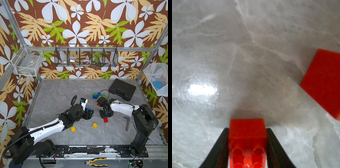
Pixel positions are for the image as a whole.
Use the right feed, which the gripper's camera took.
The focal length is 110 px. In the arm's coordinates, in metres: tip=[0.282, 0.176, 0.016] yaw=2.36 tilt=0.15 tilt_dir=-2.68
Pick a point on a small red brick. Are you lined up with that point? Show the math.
Small red brick: pixel (247, 136)
Spot straight below the gripper: (247, 134)
Error right in the picture ≈ -0.001 m
Error up in the picture ≈ 0.010 m
Picture right, in the arm's axes = (cos(yaw), sin(yaw)) = (cos(2.36), sin(2.36)) = (-0.710, 0.704)
Picture up, in the arm's axes = (-sin(yaw), cos(yaw)) = (-0.704, -0.710)
Move = error right × picture right + error up × picture up = -0.001 × (-0.710, 0.704) + 0.010 × (-0.704, -0.710) = (-0.006, -0.008) m
Target = tip + move = (0.282, 0.176) + (-0.006, -0.008) = (0.276, 0.168) m
Distance to move = √((-0.006)² + (-0.008)²) = 0.010 m
Lined up (within 0.02 m)? 0.010 < 0.02, so yes
